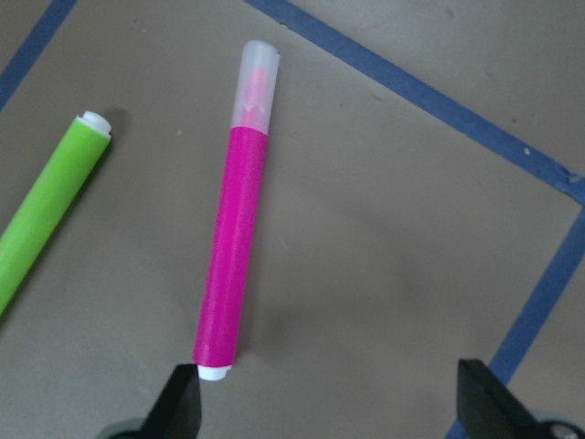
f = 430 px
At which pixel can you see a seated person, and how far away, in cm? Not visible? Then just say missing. missing
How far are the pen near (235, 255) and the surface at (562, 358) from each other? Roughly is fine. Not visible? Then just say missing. 13cm.
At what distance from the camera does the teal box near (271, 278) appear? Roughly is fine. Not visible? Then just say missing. missing
